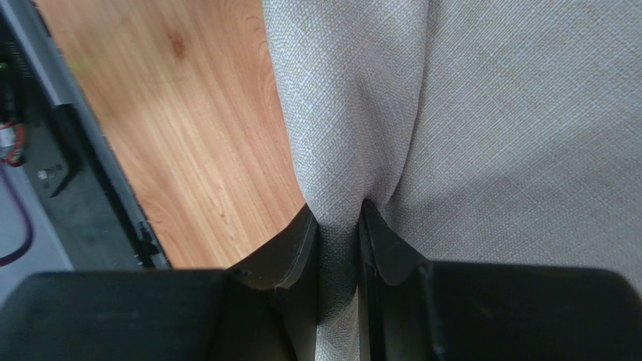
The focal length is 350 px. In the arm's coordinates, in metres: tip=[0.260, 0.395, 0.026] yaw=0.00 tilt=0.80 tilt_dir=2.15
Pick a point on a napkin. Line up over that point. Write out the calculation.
Napkin: pixel (523, 96)
Going straight down, the gripper lands at: (348, 199)
Offset right in the picture ≈ 0.067 m
Offset up in the picture ≈ 0.047 m
Picture right, in the arm's axes = (cos(yaw), sin(yaw)) = (cos(0.00), sin(0.00)) = (1.000, 0.000)
Picture up, in the arm's axes = (-sin(yaw), cos(yaw)) = (0.000, 1.000)
Move = offset right * picture right + offset up * picture up = 0.067 * (1.000, 0.000) + 0.047 * (0.000, 1.000) = (0.067, 0.047) m
Target = tip + move = (0.260, 0.395) + (0.067, 0.047) = (0.327, 0.442) m
Length of the move = sqrt(0.067^2 + 0.047^2) = 0.082 m
Lined up to begin with (within 0.02 m)? 0.082 >= 0.02, so no
